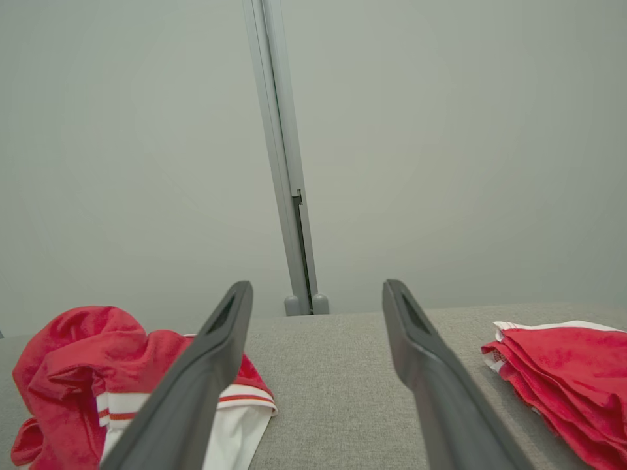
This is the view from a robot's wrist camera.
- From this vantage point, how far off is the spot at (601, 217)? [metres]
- 0.648 metres
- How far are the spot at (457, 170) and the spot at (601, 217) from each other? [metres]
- 0.312 metres
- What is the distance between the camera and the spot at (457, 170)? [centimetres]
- 65.9 centimetres
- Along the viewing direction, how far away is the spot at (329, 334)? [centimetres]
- 38.9 centimetres
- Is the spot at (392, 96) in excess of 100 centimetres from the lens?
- No
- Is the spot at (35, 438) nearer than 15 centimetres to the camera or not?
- No
